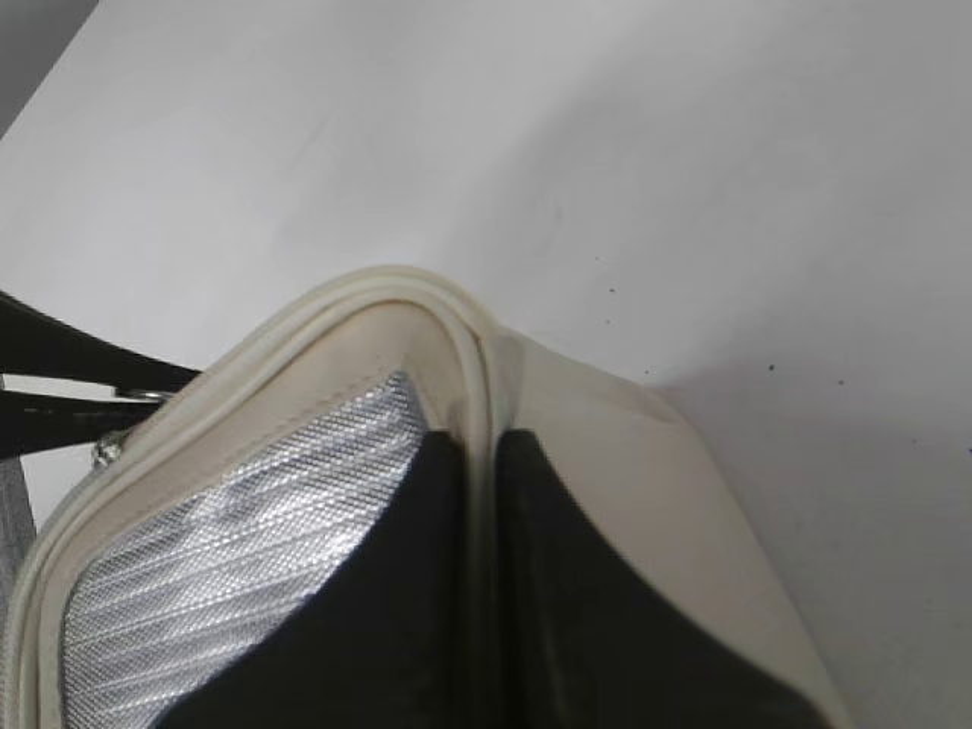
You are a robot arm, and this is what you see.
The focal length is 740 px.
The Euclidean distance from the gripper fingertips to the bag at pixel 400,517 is 32 millimetres.
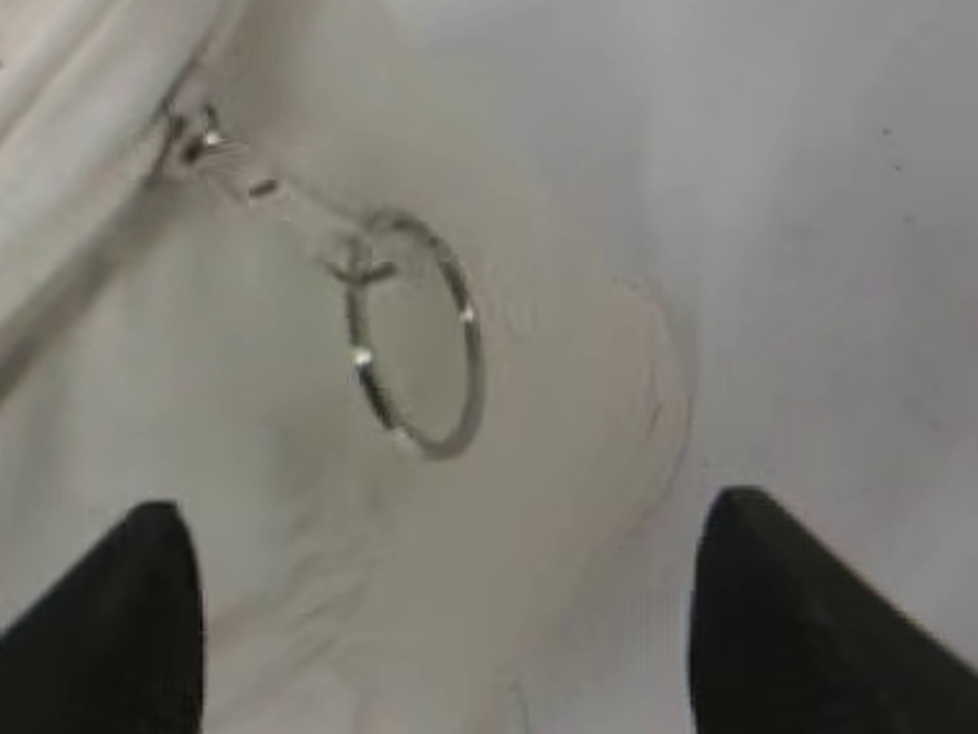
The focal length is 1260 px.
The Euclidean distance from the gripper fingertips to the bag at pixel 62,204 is 51 millimetres.
